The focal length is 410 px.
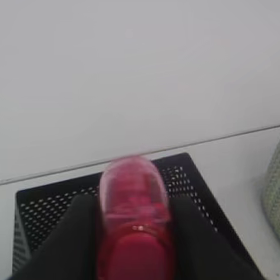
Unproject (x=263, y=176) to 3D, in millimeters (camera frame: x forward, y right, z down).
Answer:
(324, 96, 29)

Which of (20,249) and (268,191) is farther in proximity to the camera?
(268,191)

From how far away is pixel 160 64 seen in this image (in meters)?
0.385

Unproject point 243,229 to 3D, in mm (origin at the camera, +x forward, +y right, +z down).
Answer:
(287, 71, 61)

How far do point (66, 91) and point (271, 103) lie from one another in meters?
0.191

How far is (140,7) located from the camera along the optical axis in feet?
1.453

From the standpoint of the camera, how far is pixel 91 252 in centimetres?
10.2

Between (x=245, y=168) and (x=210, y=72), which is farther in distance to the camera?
(x=210, y=72)

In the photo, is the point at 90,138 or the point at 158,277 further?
the point at 90,138

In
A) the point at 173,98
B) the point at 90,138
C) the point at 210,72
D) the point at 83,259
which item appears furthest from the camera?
the point at 210,72

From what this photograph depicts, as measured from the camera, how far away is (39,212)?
14.6cm

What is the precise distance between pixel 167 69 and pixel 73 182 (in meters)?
0.254

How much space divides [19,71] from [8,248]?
0.511 ft

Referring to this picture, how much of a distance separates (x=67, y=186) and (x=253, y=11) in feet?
1.386

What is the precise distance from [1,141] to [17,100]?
43 mm

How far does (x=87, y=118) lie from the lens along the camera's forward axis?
31.8cm

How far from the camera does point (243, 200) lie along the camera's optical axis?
30.4cm

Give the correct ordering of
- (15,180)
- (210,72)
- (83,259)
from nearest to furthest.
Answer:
(83,259), (15,180), (210,72)

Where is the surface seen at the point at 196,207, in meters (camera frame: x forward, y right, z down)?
(0.110, 0.015, 0.018)

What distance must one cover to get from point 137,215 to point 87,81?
26.1cm

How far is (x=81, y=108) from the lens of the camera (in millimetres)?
323

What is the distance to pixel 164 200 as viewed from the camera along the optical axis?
109 millimetres

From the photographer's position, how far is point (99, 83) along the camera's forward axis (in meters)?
0.348
